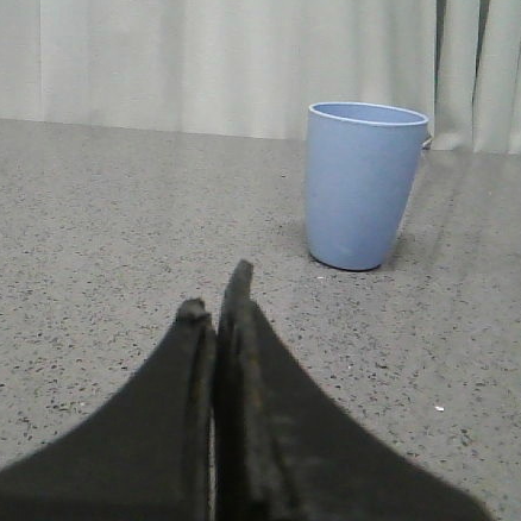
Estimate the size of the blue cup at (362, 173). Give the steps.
Real span ≈ 12.2 cm
Endpoints: (352, 269), (370, 103)
Apparent span = √((370 - 352)² + (269 - 103)²) = 167 px
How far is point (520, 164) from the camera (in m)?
0.754
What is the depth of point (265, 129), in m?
0.792
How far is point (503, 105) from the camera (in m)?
0.789
